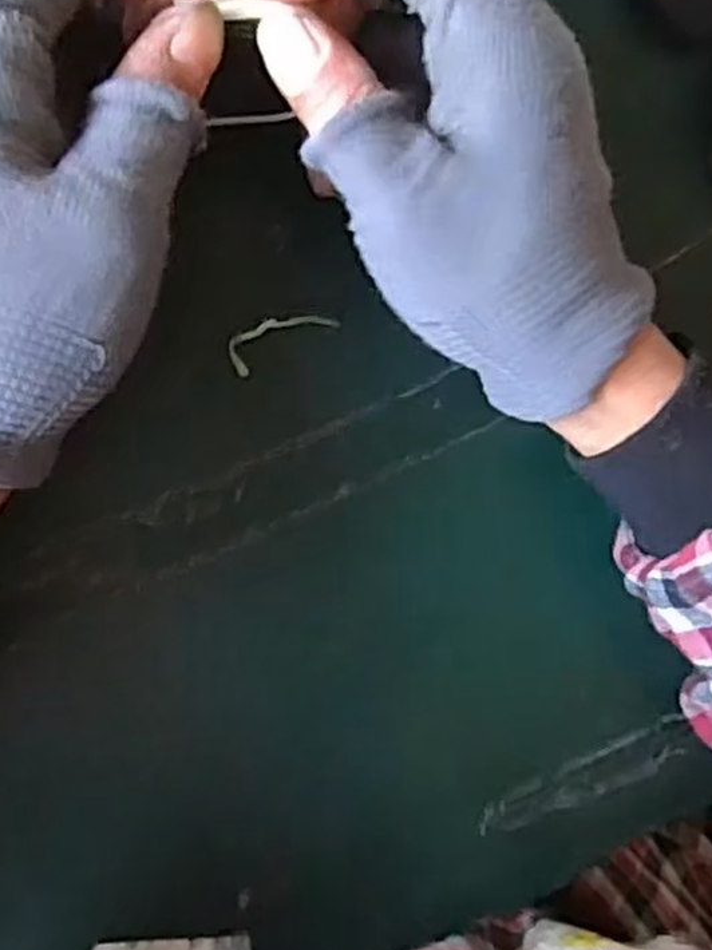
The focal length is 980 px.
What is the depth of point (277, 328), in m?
0.285
